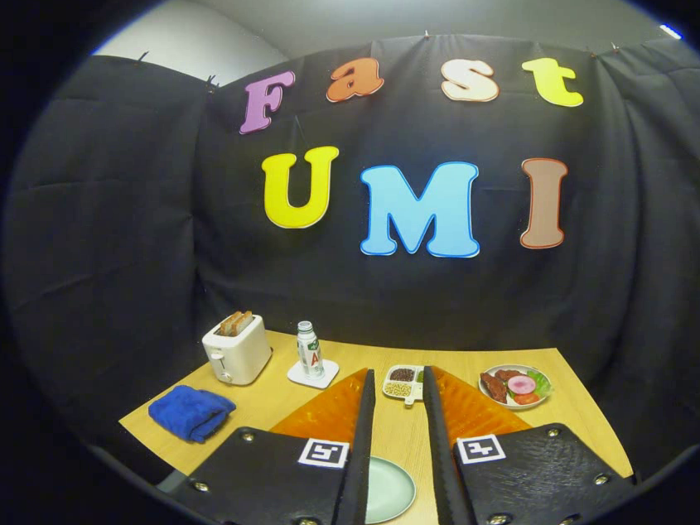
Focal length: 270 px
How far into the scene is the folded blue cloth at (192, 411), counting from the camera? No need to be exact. 45 centimetres
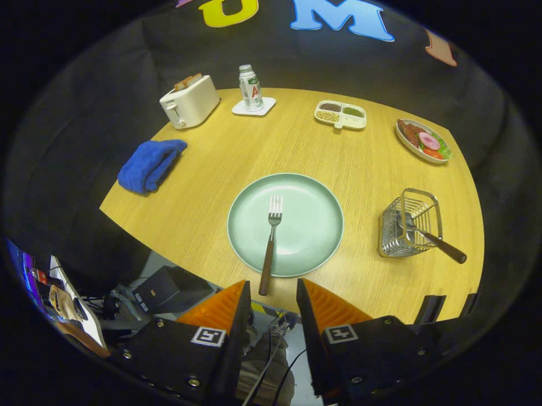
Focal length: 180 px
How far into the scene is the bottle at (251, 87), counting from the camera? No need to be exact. 47 centimetres
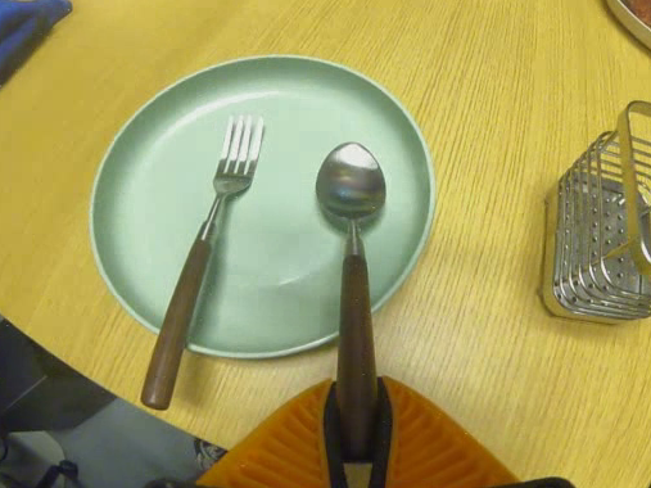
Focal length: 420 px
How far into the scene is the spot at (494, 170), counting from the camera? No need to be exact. 26 centimetres
